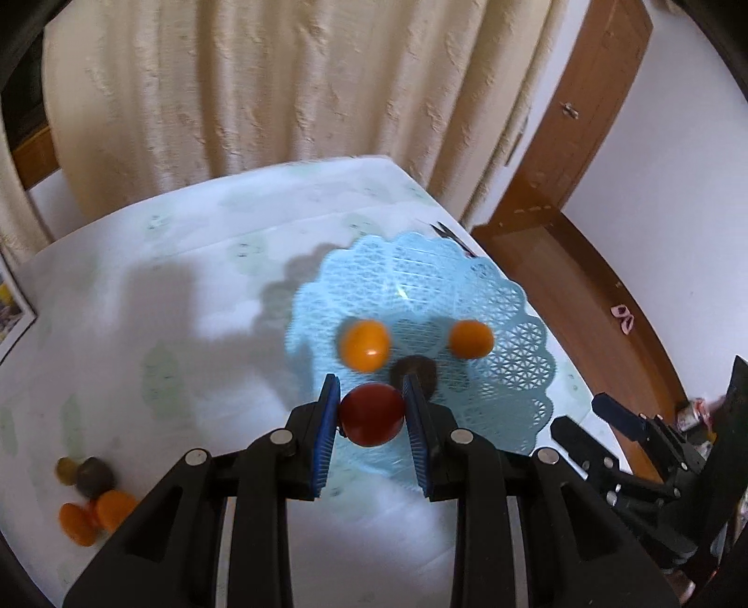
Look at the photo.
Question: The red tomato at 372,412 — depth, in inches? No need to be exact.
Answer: 4 inches from the camera.

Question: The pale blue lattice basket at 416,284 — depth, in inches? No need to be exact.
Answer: 11 inches from the camera.

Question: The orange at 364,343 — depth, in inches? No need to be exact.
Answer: 8 inches from the camera.

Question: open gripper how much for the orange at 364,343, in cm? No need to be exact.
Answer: That'd be about 4 centimeters.

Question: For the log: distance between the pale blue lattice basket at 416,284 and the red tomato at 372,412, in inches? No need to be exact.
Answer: roughly 7 inches

